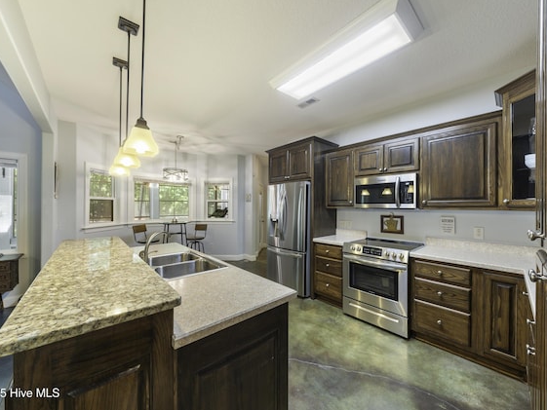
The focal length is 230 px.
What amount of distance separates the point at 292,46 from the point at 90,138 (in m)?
3.90

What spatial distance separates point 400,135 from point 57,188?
15.5 feet

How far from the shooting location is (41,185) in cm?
324

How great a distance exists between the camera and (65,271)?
1.13 metres

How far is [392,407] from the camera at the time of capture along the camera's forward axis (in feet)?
4.99

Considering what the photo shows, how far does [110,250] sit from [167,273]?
48cm

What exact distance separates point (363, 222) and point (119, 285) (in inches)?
119

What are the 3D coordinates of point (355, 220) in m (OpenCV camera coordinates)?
(1.24, 0.23, 3.35)

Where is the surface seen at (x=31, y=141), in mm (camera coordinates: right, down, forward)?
(-3251, -860, 3204)

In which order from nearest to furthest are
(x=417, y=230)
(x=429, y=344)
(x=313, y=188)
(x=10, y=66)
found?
(x=10, y=66)
(x=429, y=344)
(x=417, y=230)
(x=313, y=188)

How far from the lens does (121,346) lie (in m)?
0.74

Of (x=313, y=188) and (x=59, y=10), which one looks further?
(x=313, y=188)

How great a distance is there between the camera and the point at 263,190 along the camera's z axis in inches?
265

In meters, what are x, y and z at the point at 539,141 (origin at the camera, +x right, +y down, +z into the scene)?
(1.11, -0.26, 0.89)

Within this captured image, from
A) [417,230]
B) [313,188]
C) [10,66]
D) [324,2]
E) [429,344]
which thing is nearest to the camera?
[324,2]

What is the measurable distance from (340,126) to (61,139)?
169 inches

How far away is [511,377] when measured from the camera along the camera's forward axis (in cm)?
173

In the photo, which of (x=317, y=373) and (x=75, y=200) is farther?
(x=75, y=200)

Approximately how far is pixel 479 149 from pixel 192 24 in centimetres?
263

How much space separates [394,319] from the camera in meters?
2.31

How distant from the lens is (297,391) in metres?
1.69

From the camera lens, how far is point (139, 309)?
0.74m

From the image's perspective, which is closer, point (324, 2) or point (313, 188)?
point (324, 2)
